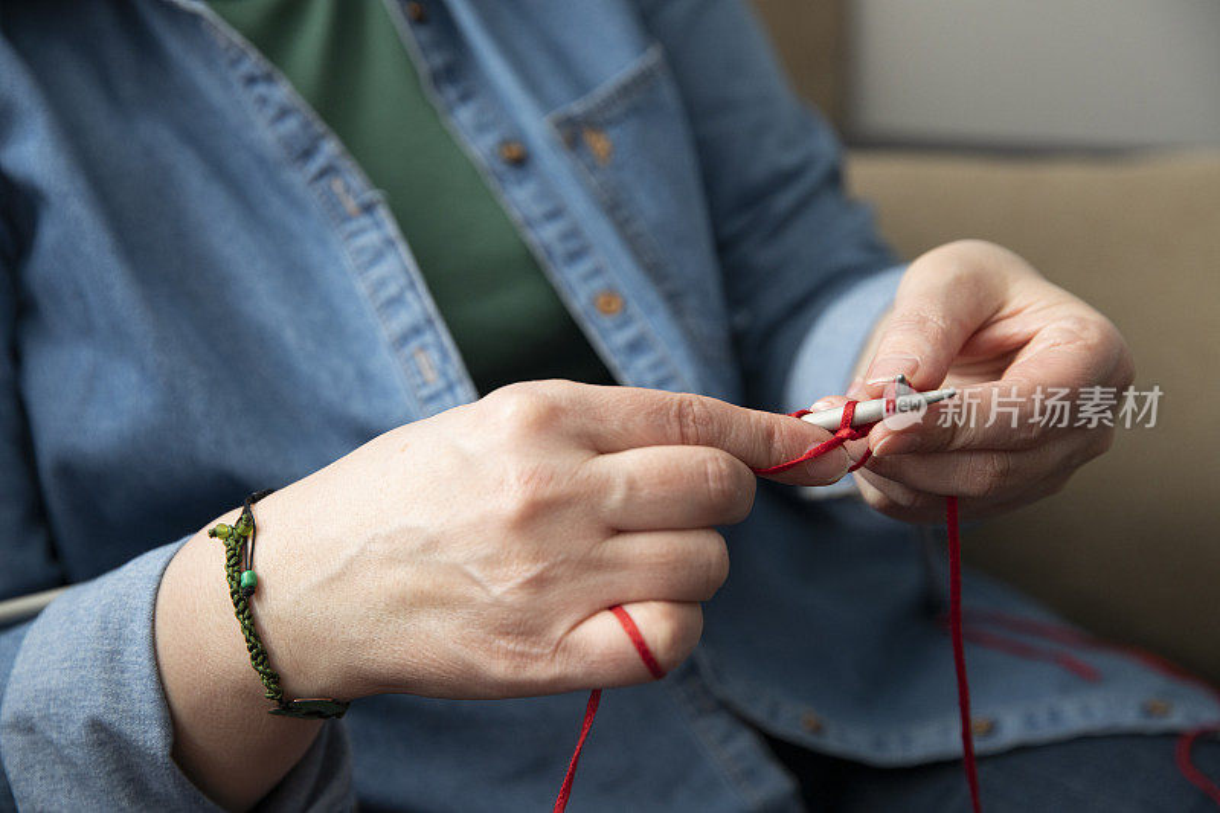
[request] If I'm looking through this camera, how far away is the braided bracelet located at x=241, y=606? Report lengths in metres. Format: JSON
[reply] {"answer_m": 0.351}
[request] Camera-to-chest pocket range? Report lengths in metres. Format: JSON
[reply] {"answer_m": 0.525}
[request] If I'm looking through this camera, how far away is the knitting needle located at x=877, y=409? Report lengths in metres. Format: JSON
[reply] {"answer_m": 0.371}
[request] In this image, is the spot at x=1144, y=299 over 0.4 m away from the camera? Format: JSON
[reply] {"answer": true}
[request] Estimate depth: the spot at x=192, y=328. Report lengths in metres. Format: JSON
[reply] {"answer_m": 0.448}
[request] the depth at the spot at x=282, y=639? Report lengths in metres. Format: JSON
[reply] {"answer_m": 0.352}
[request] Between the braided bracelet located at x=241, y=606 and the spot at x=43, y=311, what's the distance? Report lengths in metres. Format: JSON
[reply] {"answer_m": 0.156}
